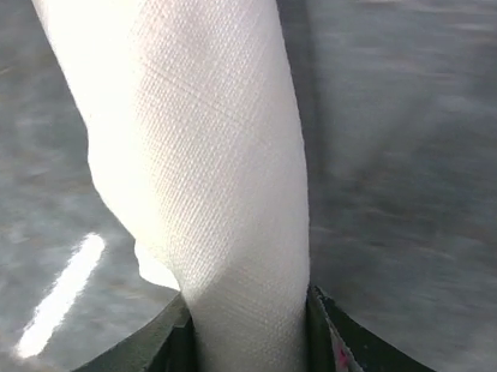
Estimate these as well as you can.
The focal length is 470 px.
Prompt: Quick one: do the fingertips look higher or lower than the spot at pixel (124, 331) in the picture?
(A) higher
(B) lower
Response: (A) higher

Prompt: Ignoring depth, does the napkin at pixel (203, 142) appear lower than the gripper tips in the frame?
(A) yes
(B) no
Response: (B) no

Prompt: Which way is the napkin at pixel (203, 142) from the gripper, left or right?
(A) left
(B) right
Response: (A) left

